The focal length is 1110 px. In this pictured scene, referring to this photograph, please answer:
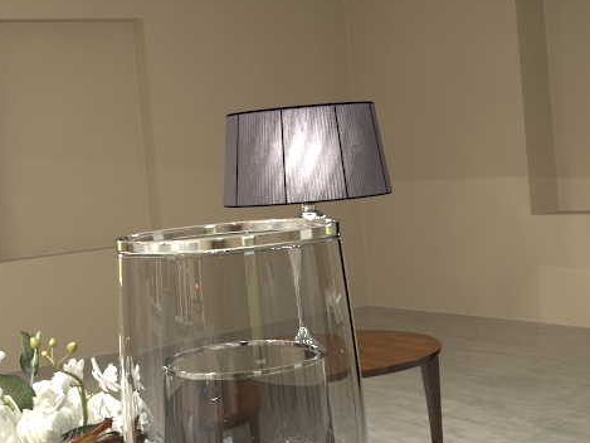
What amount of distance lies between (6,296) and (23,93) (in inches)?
45.7

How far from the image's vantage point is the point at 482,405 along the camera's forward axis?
450 cm

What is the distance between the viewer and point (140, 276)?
1088 mm

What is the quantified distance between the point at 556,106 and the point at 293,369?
18.4 feet

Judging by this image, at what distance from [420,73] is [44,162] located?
2.37 meters

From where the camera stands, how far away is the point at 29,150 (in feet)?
20.7

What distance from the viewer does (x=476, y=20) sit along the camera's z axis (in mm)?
6513

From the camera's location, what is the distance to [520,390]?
4.72 m

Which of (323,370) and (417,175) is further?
(417,175)

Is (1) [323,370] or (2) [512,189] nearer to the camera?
(1) [323,370]

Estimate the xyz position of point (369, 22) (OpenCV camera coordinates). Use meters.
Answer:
(0.48, -1.30, 7.28)

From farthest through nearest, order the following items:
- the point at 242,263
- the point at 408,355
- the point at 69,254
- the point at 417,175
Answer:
1. the point at 417,175
2. the point at 69,254
3. the point at 408,355
4. the point at 242,263

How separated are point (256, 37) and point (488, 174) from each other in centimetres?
171

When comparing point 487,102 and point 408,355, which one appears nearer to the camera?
point 408,355

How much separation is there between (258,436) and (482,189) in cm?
569

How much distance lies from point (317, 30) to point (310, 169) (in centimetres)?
457

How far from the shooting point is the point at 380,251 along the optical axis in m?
7.43

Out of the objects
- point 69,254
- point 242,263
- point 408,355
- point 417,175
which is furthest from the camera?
point 417,175

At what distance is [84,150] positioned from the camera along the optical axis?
6503 mm

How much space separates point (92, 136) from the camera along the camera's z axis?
257 inches

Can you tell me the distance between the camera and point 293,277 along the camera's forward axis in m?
1.07

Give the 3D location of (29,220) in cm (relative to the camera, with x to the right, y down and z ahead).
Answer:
(-152, 0, 630)

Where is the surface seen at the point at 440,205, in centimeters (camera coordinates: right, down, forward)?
(90, -10, 692)
